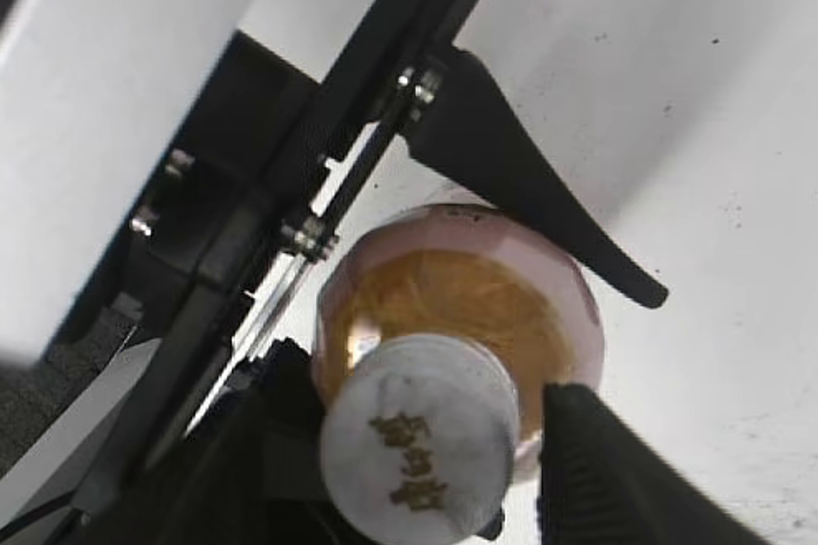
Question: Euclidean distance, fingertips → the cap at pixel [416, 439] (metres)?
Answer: 0.003

